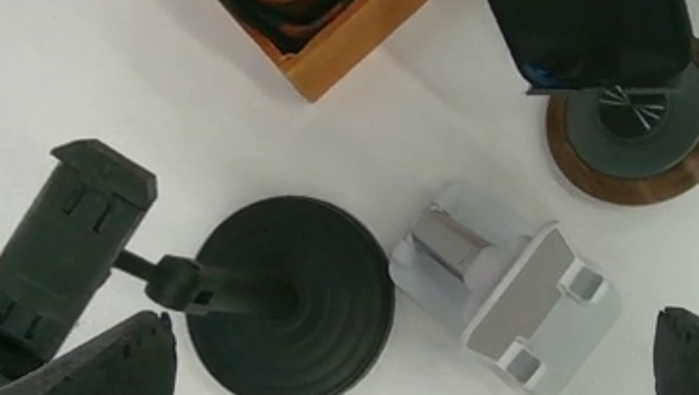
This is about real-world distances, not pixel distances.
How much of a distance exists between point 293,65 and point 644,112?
178 millimetres

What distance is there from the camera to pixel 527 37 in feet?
1.048

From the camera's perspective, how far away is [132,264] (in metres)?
0.291

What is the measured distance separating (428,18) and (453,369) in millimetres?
191

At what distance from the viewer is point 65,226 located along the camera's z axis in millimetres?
237

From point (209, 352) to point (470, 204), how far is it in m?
0.156

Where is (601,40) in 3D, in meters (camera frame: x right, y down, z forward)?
(0.099, -0.061, 0.316)

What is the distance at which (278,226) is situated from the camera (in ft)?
1.437

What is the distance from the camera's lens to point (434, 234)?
0.395 meters

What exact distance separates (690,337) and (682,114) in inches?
12.15

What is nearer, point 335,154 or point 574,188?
point 574,188

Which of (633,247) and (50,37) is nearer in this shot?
(633,247)

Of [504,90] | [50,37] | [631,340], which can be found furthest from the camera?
[50,37]

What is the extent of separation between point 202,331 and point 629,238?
22.7cm

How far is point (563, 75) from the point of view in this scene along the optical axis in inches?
12.96

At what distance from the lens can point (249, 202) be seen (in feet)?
1.506

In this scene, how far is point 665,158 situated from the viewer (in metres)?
0.400

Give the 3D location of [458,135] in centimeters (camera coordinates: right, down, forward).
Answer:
(5.9, -3.3, 43.8)

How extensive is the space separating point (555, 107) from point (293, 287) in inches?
6.53

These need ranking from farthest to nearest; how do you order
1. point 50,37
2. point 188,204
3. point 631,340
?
point 50,37
point 188,204
point 631,340

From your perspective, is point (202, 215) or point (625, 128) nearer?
point (625, 128)

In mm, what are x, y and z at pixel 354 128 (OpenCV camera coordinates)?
(4, -38, 452)

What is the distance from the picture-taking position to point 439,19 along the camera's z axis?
451 mm
